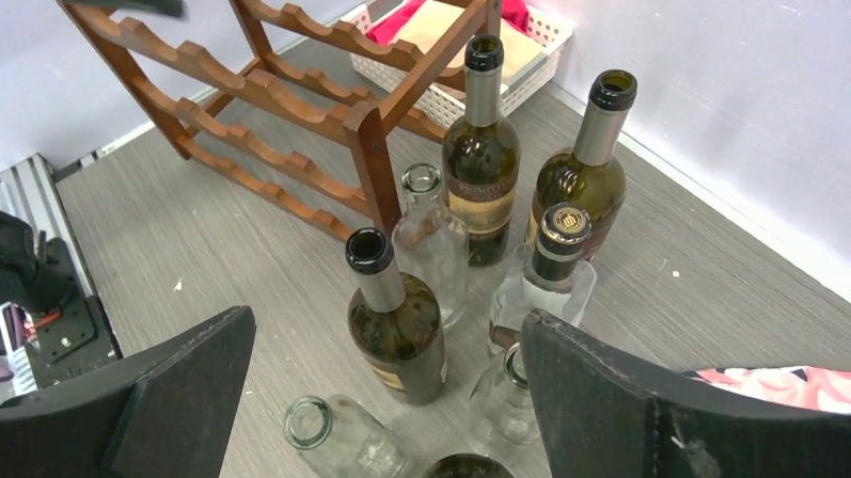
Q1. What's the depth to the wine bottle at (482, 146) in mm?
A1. approximately 409 millimeters

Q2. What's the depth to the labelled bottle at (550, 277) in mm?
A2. approximately 312 millimeters

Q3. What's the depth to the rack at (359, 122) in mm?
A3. approximately 352 millimeters

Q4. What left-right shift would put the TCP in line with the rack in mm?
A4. left 22 millimeters

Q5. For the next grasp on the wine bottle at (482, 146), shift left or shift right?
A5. right

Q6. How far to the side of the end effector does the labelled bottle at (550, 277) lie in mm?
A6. right 110 millimeters

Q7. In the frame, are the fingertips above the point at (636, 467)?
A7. yes

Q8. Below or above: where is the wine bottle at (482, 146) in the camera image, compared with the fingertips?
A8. above

